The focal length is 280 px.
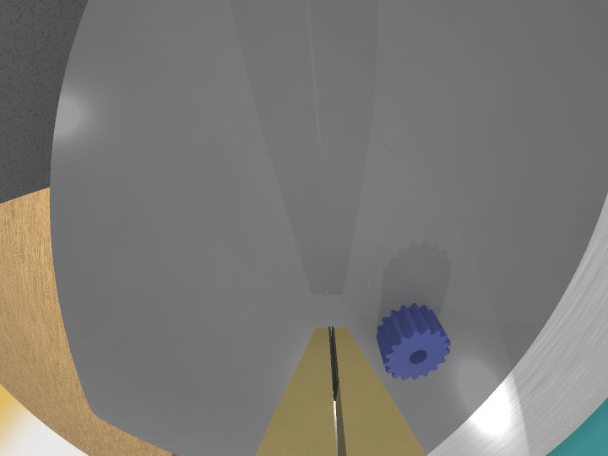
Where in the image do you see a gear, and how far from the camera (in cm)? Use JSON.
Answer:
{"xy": [410, 339], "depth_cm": 12.0}

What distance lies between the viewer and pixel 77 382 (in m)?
1.429

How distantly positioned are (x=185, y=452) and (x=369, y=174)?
0.315m

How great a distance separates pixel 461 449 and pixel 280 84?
36.2 cm

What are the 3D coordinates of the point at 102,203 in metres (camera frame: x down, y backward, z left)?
(-0.013, -0.129, 0.112)

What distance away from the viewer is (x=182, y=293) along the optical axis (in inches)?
5.65

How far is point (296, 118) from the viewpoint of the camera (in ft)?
0.373

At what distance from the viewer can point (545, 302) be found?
13.9cm

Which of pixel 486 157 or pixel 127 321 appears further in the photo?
pixel 127 321

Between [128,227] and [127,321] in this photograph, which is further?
[127,321]

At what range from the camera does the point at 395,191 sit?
0.400 ft

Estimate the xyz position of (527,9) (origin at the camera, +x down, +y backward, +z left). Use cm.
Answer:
(-11.9, -8.5, -12.1)

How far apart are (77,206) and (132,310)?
0.073 metres

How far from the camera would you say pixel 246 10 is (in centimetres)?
9.8

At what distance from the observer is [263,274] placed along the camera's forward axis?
137 millimetres

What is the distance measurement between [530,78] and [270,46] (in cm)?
13.3

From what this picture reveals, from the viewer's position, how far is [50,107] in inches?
11.53

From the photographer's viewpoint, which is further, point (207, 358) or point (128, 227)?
point (207, 358)
